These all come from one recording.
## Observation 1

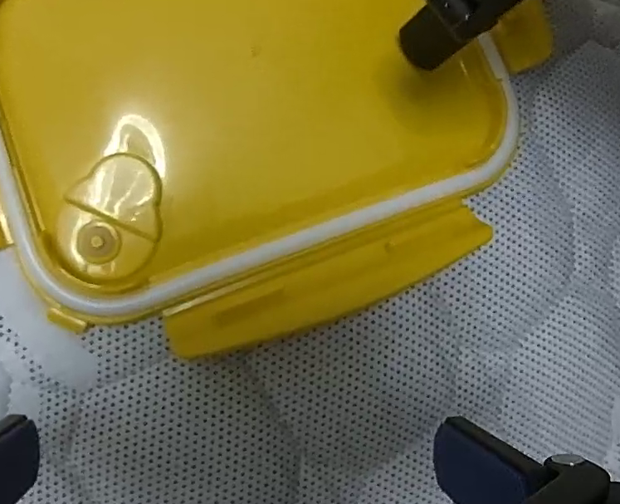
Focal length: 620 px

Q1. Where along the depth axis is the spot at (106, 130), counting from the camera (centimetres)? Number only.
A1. 20.3

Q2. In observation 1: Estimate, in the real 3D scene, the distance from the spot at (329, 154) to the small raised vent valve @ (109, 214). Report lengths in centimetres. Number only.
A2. 8.0

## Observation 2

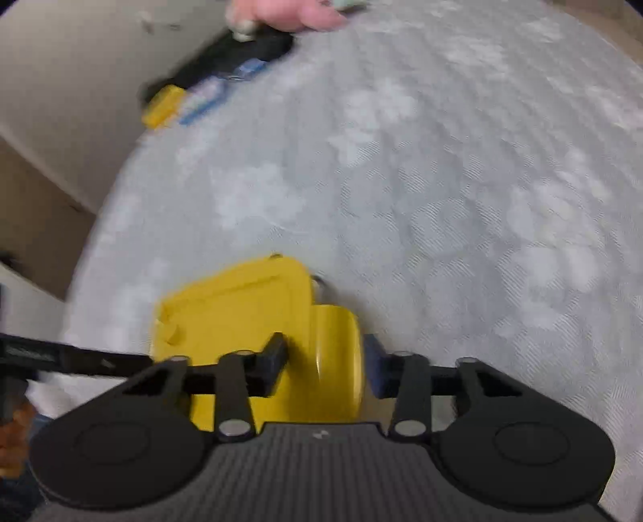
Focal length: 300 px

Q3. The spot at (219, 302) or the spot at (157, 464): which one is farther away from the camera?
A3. spot at (219, 302)

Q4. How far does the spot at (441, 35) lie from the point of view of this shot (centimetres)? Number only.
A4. 44.6

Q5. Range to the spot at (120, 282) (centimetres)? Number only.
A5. 47.8

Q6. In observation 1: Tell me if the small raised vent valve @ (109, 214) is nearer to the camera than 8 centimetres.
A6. No.

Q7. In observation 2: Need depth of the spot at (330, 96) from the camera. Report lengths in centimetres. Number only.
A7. 46.0

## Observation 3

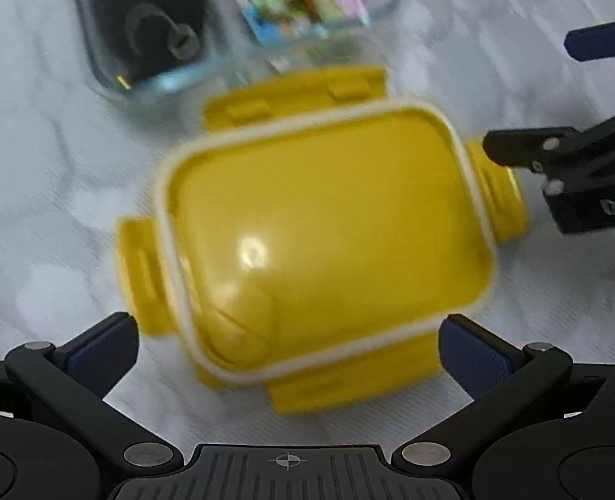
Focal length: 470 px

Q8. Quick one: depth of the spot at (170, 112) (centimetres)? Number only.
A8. 27.7

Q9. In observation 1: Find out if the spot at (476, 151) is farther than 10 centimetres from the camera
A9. Yes.

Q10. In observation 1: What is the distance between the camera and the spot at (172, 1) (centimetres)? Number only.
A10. 21.3

